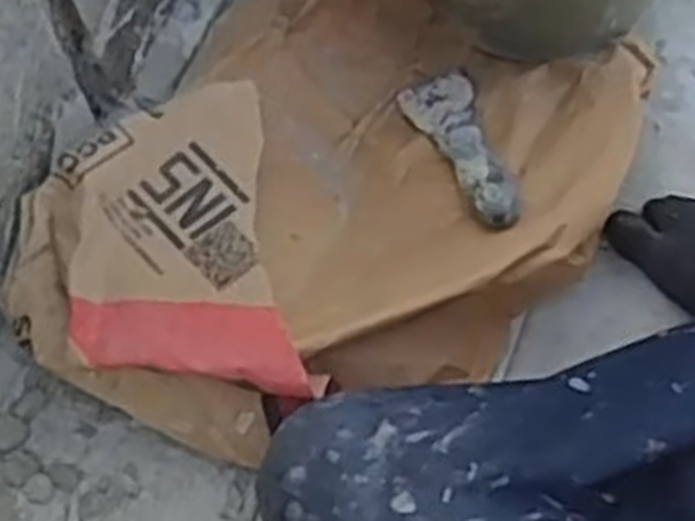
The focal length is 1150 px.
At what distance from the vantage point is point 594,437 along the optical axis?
54.2 cm

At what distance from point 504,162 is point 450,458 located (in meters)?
0.276

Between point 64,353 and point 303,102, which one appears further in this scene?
point 303,102

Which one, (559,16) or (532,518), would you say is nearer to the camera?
(532,518)

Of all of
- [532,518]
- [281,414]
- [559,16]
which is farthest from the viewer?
[559,16]

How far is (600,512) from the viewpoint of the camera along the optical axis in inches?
21.64

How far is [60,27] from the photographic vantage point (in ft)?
2.625

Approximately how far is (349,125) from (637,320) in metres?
0.271

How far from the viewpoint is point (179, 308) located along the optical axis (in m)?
0.756

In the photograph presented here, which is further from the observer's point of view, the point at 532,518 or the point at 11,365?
the point at 11,365

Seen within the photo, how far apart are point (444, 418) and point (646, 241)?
29.6 cm

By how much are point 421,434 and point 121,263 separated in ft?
0.833

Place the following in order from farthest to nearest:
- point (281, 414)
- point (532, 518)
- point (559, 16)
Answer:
1. point (559, 16)
2. point (281, 414)
3. point (532, 518)

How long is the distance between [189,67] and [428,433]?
0.427m

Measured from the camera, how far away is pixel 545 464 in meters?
0.557

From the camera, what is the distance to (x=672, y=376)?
532 mm

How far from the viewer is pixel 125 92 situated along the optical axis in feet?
2.969

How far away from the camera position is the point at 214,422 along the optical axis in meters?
0.773

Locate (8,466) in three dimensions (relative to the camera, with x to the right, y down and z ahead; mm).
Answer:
(-237, 144, 821)

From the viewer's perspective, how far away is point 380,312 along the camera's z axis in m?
0.751

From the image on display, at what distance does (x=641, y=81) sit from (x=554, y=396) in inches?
14.46

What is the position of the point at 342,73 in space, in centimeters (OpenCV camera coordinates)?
(-0.3, -14.9, 92.4)

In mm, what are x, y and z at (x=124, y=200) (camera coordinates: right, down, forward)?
(-150, -41, 791)
